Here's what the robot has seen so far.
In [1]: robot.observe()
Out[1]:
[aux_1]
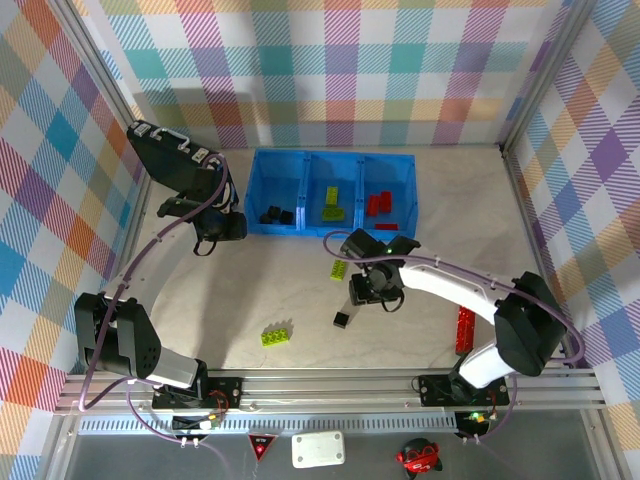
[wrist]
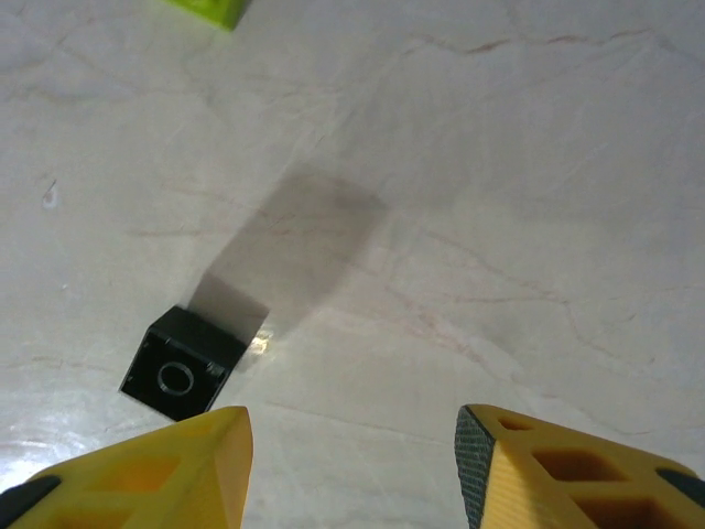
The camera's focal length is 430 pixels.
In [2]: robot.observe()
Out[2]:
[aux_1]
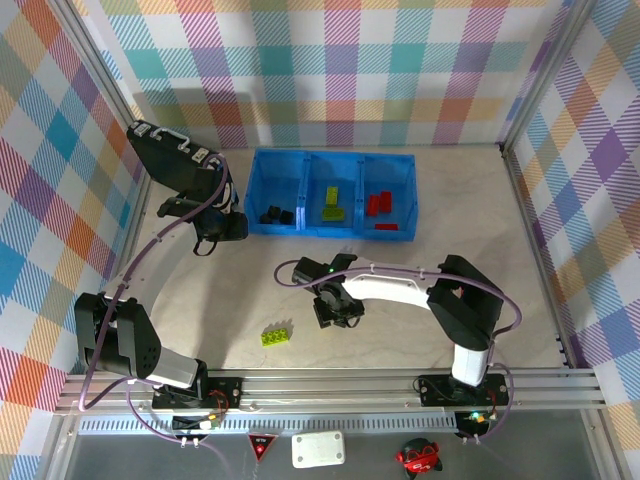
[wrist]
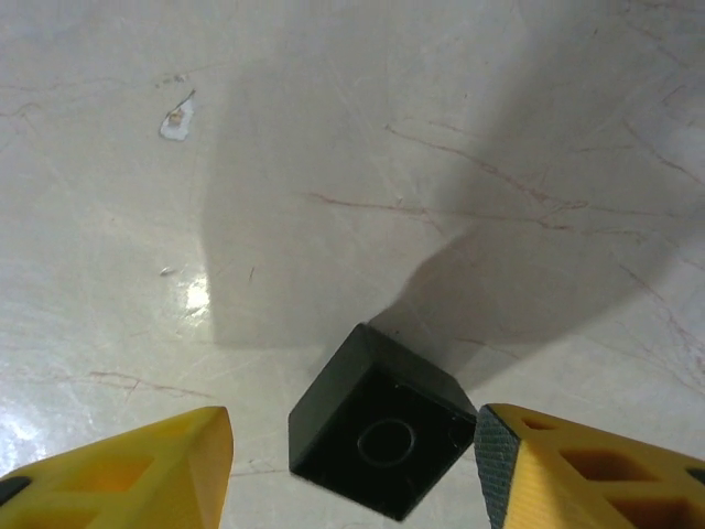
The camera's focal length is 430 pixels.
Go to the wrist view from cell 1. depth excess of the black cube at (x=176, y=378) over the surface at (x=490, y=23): 0.024 m.
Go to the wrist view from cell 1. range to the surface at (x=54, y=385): 0.186 m.
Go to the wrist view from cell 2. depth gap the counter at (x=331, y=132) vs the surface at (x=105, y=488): 0.021 m.
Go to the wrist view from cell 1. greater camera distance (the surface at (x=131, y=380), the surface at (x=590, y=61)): The surface at (x=131, y=380).
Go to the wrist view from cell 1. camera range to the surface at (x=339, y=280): 0.158 m.
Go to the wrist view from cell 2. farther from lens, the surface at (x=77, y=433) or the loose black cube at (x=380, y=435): The surface at (x=77, y=433).
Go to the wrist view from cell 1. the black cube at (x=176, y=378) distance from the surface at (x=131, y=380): 0.016 m.
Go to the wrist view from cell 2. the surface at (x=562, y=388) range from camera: 0.119 m.
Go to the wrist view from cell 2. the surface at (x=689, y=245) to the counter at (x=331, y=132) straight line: 0.089 m.
